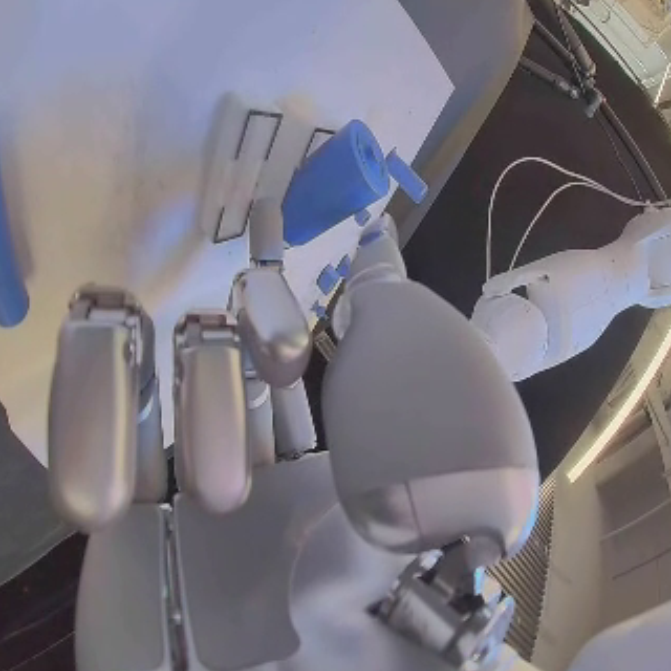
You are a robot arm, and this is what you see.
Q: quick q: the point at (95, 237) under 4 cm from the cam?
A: no
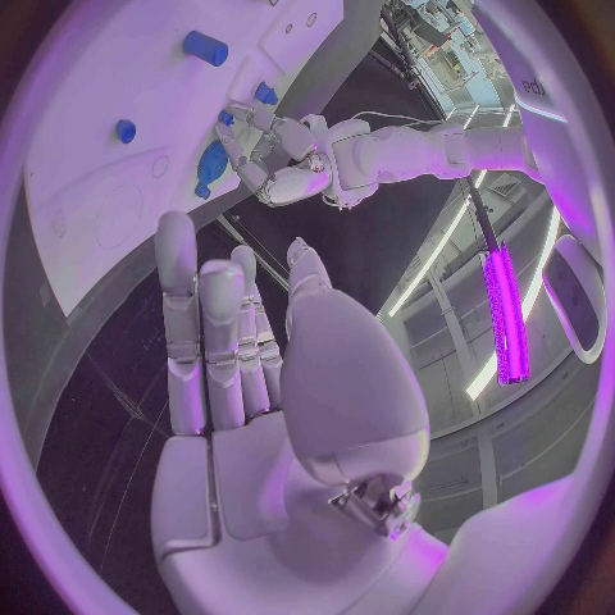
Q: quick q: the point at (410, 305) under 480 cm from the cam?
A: yes
